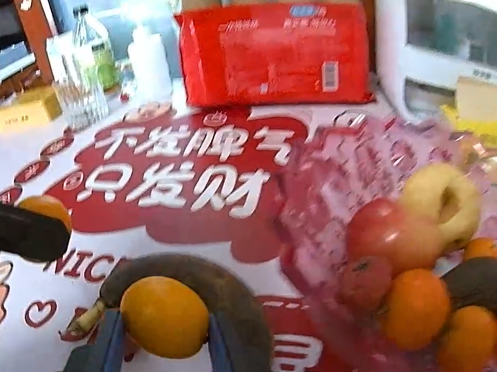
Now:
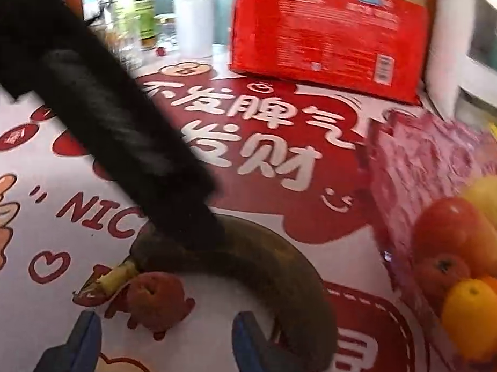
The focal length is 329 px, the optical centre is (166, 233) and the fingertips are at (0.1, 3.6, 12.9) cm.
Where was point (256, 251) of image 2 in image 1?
[199, 282]
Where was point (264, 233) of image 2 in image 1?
[205, 265]
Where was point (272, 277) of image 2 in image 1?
[213, 302]
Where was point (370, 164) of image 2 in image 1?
[287, 188]
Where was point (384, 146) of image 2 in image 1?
[311, 163]
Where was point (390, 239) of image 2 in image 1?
[313, 252]
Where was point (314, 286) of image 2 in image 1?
[247, 303]
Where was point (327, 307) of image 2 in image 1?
[260, 319]
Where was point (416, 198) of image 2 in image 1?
[354, 202]
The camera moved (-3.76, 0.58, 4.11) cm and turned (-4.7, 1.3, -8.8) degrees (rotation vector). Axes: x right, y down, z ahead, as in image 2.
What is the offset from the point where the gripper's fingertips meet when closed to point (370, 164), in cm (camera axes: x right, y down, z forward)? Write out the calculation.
In image 1: (287, 188)
Lens distortion: too large to triangulate
Estimated depth ≈ 15.4 cm
Right of the camera ≈ 11.3 cm
Down from the camera ≈ -3.9 cm
Offset = (right, down, depth) - fingertips = (11.3, -3.9, 15.4) - (0.1, 3.6, 12.9) = (11.2, -7.5, 2.5) cm
Would closing now pinch that exact spot? no
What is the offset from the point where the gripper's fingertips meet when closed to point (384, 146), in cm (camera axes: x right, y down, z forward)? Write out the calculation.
In image 1: (311, 163)
Lens distortion: too large to triangulate
Estimated depth ≈ 17.7 cm
Right of the camera ≈ 14.5 cm
Down from the camera ≈ -5.8 cm
Offset = (right, down, depth) - fingertips = (14.5, -5.8, 17.7) - (0.1, 3.6, 12.9) = (14.4, -9.4, 4.8) cm
Would closing now pinch that exact spot? no
